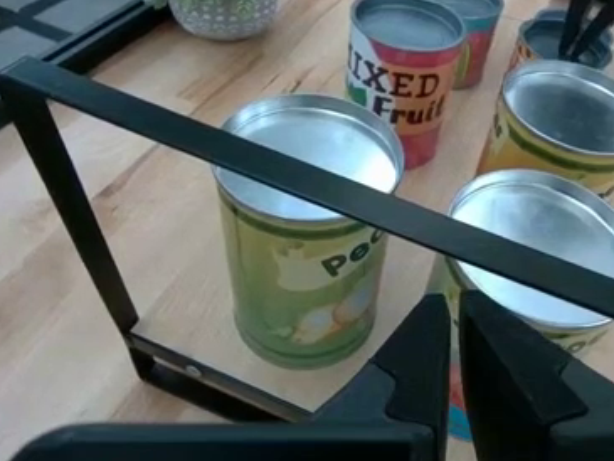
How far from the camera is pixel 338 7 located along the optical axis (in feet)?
1.838

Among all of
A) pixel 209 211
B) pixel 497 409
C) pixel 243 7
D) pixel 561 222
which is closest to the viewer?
pixel 497 409

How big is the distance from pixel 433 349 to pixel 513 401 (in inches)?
0.53

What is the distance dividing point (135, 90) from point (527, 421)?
44.4 cm

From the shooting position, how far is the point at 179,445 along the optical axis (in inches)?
1.46

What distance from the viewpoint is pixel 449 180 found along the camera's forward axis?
0.351 meters

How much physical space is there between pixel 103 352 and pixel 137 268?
55 mm

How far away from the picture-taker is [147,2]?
46.4cm

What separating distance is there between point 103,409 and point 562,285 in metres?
0.242

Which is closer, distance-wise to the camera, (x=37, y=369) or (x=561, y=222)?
(x=561, y=222)

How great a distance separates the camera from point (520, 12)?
57.6 cm

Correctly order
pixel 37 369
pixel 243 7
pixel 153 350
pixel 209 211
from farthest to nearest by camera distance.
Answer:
pixel 243 7 → pixel 209 211 → pixel 37 369 → pixel 153 350

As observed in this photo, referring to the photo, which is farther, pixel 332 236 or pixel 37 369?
pixel 37 369

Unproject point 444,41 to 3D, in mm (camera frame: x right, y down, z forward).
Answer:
(77, -106, 293)

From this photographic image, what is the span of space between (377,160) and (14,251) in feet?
0.809

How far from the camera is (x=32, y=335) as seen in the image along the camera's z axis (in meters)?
0.313

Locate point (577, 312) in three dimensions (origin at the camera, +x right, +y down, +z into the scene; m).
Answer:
(0.081, 0.025, 0.153)

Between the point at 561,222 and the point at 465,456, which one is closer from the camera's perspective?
the point at 561,222

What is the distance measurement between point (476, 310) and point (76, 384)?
0.839 ft

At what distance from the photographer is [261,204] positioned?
180 millimetres

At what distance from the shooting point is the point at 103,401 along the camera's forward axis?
28.9cm

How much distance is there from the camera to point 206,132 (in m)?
0.145

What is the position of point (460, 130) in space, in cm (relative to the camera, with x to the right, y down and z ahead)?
(11.2, -7.3, 38.5)
